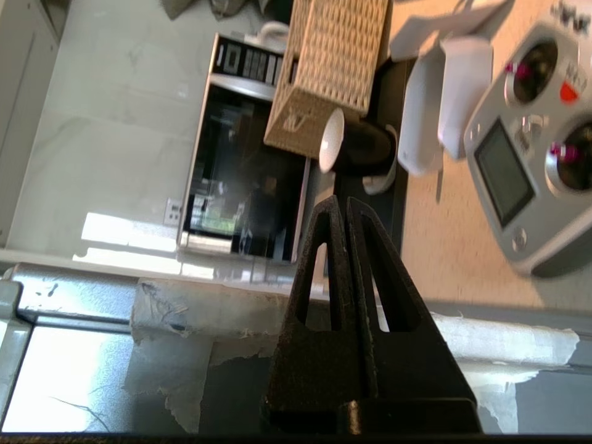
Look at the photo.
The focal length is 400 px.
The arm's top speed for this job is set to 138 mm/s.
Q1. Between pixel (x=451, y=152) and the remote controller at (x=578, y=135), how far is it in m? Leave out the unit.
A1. 0.153

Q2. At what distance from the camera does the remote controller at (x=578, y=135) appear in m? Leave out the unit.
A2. 0.245

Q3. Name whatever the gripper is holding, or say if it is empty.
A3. Nothing, it's empty.

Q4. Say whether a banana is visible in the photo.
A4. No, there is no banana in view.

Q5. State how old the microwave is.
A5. Can't tell from the photo.

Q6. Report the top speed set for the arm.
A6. The arm's top speed is set to 138 mm/s.

